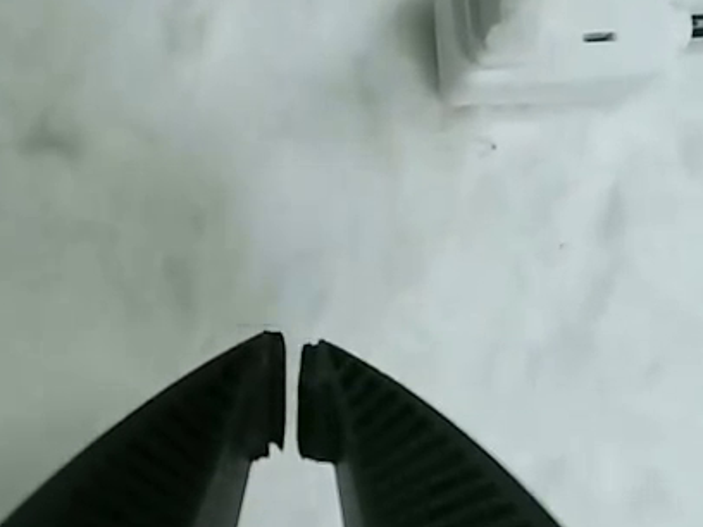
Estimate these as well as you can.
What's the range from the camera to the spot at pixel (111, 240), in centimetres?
17.7

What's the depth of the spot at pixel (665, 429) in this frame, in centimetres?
18.0

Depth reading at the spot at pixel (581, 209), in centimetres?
18.2

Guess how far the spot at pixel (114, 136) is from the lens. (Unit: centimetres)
17.9

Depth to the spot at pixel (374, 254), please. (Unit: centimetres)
17.9

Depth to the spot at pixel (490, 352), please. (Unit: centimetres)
17.9

